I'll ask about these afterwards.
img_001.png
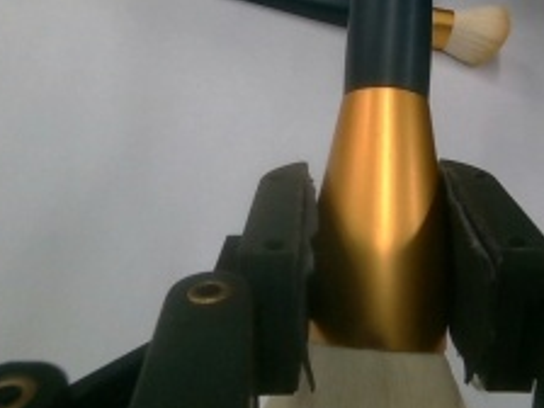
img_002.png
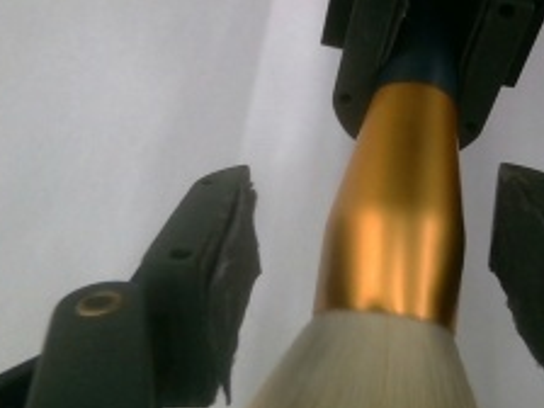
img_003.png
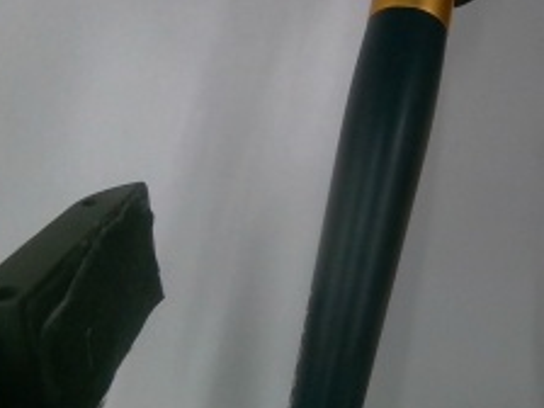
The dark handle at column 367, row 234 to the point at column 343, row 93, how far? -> 89 mm.
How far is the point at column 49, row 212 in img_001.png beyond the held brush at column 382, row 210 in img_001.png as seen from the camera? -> 129 mm.
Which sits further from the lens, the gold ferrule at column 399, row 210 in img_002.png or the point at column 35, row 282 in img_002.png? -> The point at column 35, row 282 in img_002.png.
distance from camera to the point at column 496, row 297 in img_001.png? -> 62 mm.
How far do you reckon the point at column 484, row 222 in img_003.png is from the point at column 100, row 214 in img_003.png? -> 124 mm.
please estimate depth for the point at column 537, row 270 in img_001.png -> 60 mm.
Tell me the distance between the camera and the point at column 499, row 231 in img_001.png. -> 64 mm.
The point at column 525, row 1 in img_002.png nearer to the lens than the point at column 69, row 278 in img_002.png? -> Yes.
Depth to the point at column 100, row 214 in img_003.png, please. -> 82 mm.
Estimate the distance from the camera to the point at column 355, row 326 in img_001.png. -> 78 mm.
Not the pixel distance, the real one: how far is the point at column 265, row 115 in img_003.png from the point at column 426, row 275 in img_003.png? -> 72 mm.
